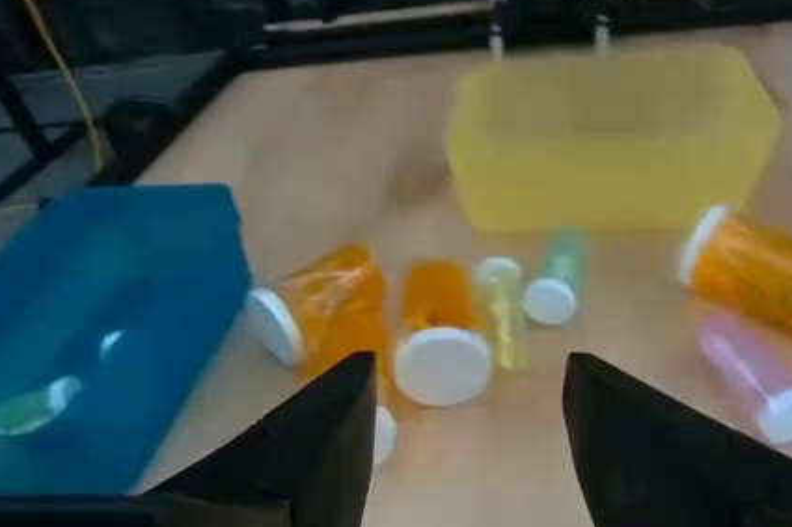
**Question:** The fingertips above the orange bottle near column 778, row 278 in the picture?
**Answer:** no

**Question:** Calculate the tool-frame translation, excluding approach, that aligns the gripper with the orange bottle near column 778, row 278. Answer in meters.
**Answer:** right: 0.165 metres, then down: 0.042 metres

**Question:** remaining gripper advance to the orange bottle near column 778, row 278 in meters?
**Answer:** 0.179 metres

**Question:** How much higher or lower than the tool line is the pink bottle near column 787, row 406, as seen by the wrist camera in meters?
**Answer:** down: 0.073 metres

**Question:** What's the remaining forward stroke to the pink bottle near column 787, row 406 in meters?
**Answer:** 0.113 metres

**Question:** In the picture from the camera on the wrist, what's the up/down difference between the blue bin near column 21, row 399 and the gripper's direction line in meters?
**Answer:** down: 0.110 metres

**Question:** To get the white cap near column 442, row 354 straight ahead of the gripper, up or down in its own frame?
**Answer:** down

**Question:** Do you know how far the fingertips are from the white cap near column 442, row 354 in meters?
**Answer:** 0.165 metres

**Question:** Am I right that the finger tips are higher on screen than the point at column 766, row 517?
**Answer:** yes

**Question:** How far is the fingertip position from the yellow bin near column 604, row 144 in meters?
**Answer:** 0.259 metres

